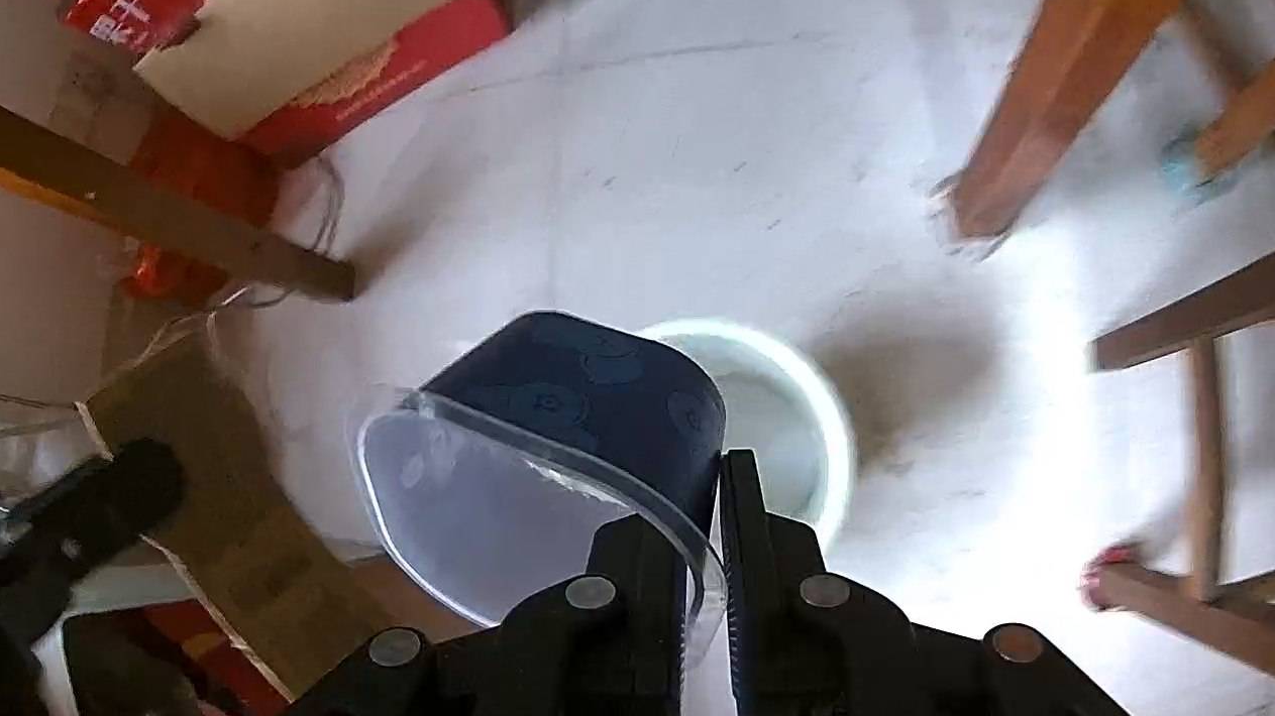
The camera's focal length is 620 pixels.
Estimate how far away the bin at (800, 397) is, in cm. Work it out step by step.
True size ≈ 14.8 cm
Edges: (705, 317), (849, 511)
Apparent size = √((849 − 705)² + (511 − 317)²) = 242 px
Distance = focal length × true size / apparent size = 620 × 14.8 / 242 = 37.9 cm
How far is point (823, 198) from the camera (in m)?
0.564
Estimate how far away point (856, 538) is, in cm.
50.1
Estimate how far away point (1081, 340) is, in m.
0.492
